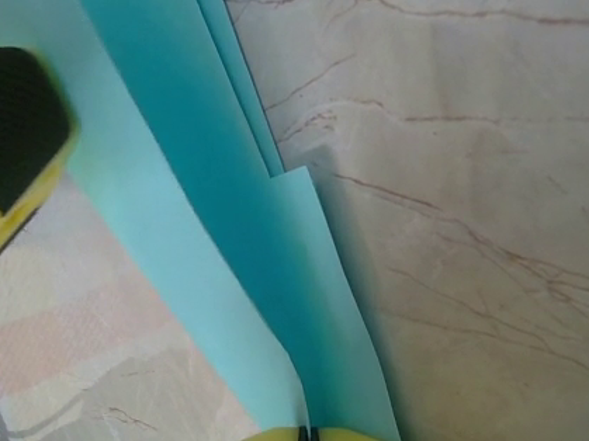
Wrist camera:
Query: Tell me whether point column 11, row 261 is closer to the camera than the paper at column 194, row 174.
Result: Nope.
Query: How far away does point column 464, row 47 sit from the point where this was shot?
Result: Approx. 6.1 centimetres.
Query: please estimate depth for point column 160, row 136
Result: Approx. 9.7 centimetres.
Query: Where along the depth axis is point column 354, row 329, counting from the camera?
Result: Approx. 8.2 centimetres.
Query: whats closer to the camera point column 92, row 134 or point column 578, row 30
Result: Point column 578, row 30.
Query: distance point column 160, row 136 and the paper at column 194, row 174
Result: Approx. 0.9 centimetres.
